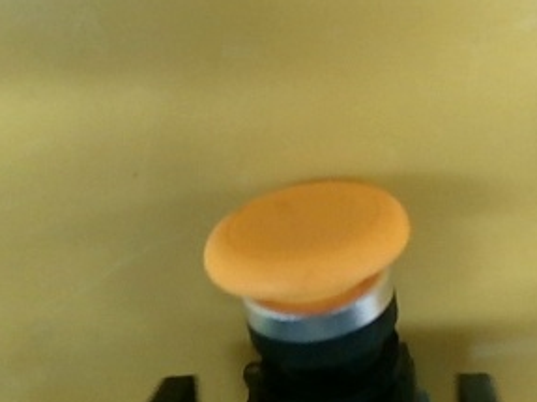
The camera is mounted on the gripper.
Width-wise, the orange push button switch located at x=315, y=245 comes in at 38 mm.
